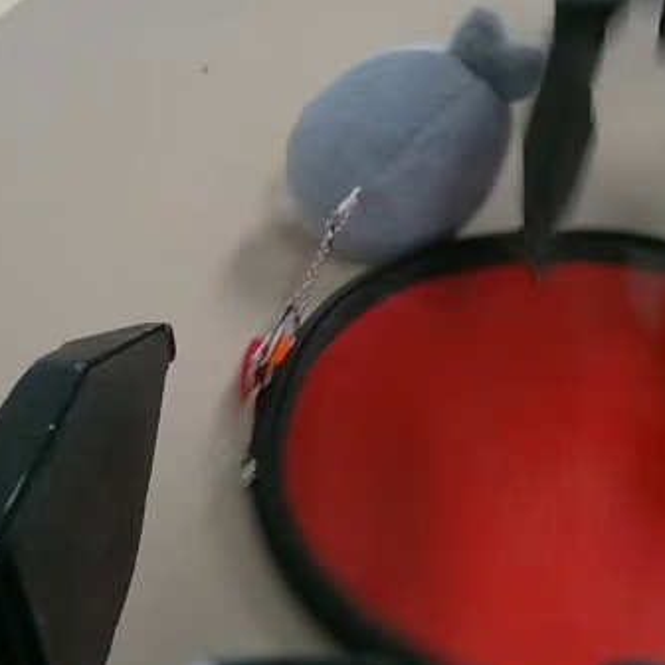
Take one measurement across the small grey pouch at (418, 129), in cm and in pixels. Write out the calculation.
True size ≈ 6.9 cm
Opposite edges: (383, 51), (462, 226)
Size in pixels = sqrt((462 - 383)^2 + (226 - 51)^2) = 192 px
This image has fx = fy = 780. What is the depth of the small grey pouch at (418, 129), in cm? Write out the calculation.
Depth = focal length * true size / size in pixels = 780 * 6.9 / 192 = 28.0 cm
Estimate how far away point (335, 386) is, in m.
0.245
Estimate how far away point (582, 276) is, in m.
0.264
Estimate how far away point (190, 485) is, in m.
0.236
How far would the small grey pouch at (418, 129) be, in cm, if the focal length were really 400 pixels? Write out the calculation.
Depth = focal length * true size / size in pixels = 400 * 6.9 / 192 = 14.4 cm
